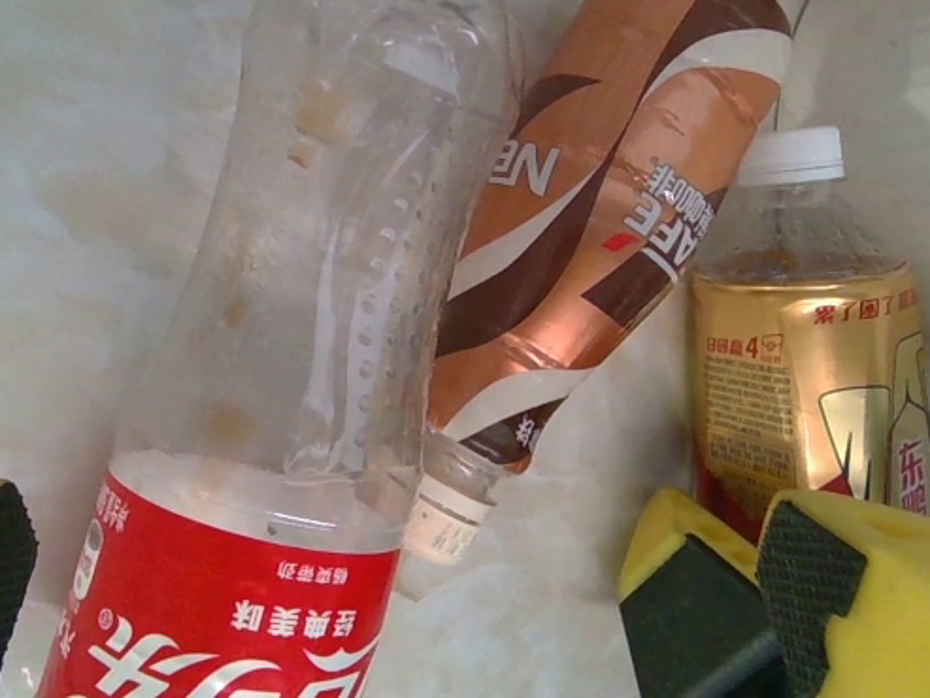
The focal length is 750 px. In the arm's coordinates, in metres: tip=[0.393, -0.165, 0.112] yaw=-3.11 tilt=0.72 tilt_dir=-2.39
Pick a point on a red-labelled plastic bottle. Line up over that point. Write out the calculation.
Red-labelled plastic bottle: at (268, 415)
Spot straight below the gripper: (265, 449)
Error right in the picture: about 0.002 m
Error up in the picture: about 0.005 m
Picture right, in the arm's axes = (cos(yaw), sin(yaw)) = (cos(-3.11), sin(-3.11)) = (-1.000, -0.032)
Picture up, in the arm's axes = (-sin(yaw), cos(yaw)) = (0.032, -1.000)
Move = error right * picture right + error up * picture up = 0.002 * (-1.000, -0.032) + 0.005 * (0.032, -1.000) = (-0.002, -0.005) m
Target = tip + move = (0.393, -0.165) + (-0.002, -0.005) = (0.391, -0.170) m
Length of the move = sqrt((-0.002)^2 + (-0.005)^2) = 0.005 m
Lined up before the move (within 0.02 m)? 0.005 < 0.02, so yes
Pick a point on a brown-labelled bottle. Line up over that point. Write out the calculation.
Brown-labelled bottle: at (608, 189)
Spot straight below the gripper: (265, 449)
Error right in the picture: about 0.088 m
Error up in the picture: about 0.048 m
Picture right, in the arm's axes = (cos(yaw), sin(yaw)) = (cos(-3.11), sin(-3.11)) = (-1.000, -0.032)
Picture up, in the arm's axes = (-sin(yaw), cos(yaw)) = (0.032, -1.000)
Move = error right * picture right + error up * picture up = 0.088 * (-1.000, -0.032) + 0.048 * (0.032, -1.000) = (-0.086, -0.051) m
Target = tip + move = (0.393, -0.165) + (-0.086, -0.051) = (0.307, -0.216) m
Length of the move = sqrt((-0.086)^2 + (-0.051)^2) = 0.100 m
Lined up before the move (within 0.02 m)? 0.100 >= 0.02, so no
